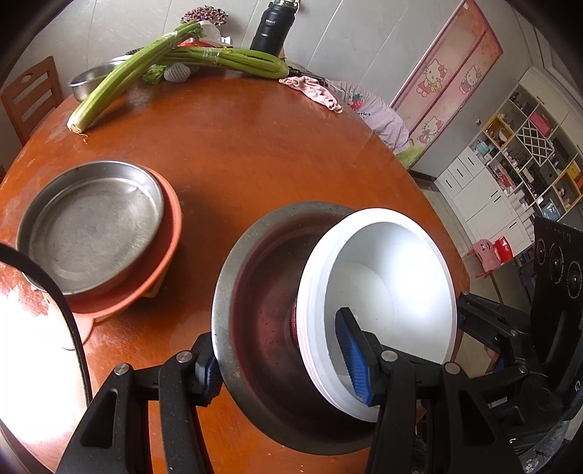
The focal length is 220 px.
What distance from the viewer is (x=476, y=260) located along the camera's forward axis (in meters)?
2.095

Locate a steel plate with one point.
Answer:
(95, 226)

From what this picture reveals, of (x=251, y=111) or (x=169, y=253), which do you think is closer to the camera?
(x=169, y=253)

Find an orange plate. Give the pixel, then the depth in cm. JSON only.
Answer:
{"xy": [160, 269], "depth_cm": 11.6}

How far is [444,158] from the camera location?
2.114 m

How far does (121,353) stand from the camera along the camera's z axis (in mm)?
120

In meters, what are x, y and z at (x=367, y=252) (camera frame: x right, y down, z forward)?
(0.049, -0.001, 0.135)

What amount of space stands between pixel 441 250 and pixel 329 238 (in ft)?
1.144

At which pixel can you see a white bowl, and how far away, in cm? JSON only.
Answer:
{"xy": [394, 284], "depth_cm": 14.4}

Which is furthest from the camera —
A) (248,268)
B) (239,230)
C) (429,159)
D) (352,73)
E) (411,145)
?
(429,159)

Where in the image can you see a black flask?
(271, 26)

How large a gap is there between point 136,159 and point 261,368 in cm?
27.3

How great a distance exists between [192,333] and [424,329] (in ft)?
0.545

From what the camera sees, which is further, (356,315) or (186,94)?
(186,94)

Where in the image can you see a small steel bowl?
(91, 78)

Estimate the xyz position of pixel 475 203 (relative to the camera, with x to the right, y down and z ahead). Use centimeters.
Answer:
(241.4, -66.2, 208.9)

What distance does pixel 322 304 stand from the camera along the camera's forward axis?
8.2cm

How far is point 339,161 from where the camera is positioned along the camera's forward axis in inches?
13.67

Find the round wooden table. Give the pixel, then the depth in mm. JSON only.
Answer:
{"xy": [254, 153], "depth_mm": 282}

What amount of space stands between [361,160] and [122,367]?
442 millimetres

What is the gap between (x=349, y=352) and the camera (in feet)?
0.297

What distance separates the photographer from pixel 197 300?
0.165 meters

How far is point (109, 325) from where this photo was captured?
0.126 metres
